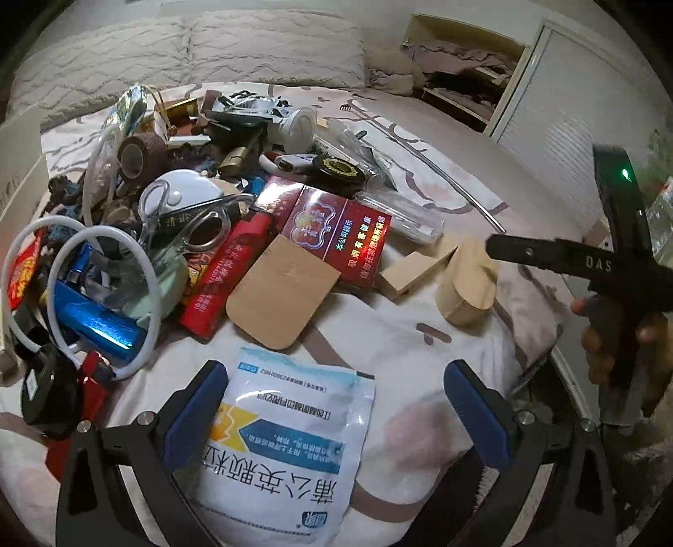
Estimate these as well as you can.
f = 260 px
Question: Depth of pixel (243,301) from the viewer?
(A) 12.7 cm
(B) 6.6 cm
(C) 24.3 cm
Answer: (A)

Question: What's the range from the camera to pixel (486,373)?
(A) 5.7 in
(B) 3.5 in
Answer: (A)

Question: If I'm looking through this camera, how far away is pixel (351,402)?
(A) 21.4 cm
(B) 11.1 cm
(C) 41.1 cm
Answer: (B)

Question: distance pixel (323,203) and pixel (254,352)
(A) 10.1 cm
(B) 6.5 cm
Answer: (A)

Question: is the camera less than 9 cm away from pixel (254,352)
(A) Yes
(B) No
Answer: (B)

